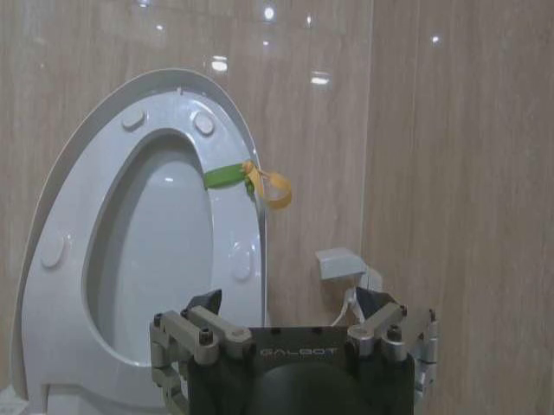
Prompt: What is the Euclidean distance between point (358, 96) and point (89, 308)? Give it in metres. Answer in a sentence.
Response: Point (358, 96) and point (89, 308) sit about 0.768 metres from each other.

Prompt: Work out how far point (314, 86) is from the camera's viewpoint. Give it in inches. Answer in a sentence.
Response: Seen from the camera, point (314, 86) lies at a depth of 32.9 inches.

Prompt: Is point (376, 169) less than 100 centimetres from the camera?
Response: Yes

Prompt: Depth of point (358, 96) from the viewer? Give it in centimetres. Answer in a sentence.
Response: Relative to the camera, point (358, 96) sits at a depth of 84.1 centimetres.

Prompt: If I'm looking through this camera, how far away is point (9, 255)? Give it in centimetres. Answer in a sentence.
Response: The estimated depth of point (9, 255) from the camera is 72.7 centimetres.

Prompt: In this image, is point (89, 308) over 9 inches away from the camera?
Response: Yes

